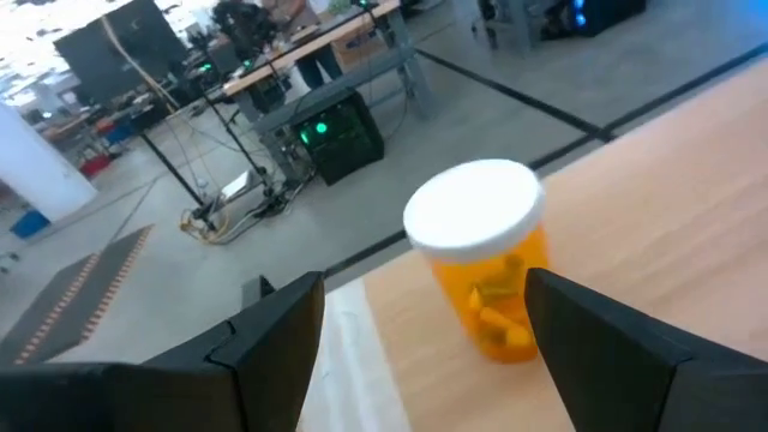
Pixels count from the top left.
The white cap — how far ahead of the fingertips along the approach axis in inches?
~1.1 inches
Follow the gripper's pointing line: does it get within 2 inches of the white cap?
yes
